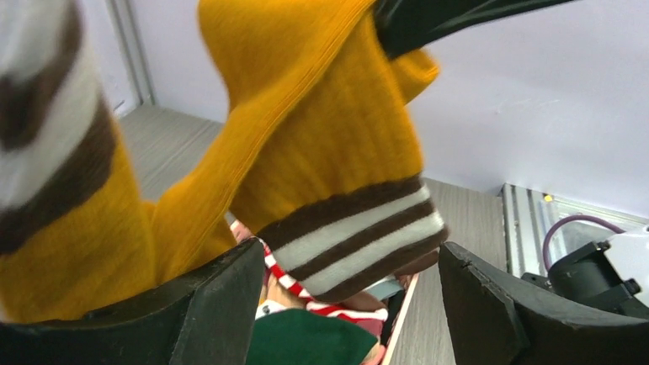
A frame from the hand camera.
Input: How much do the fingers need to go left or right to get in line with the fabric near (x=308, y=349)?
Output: left by 35 mm
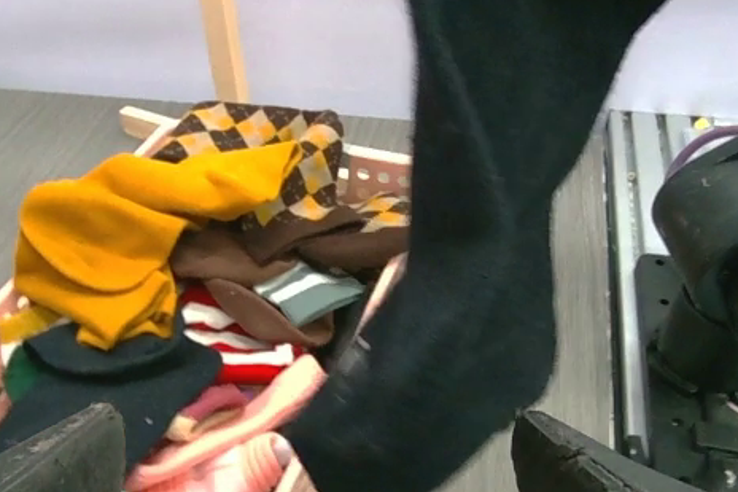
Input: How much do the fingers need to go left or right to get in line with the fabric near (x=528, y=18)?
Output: right by 33 mm
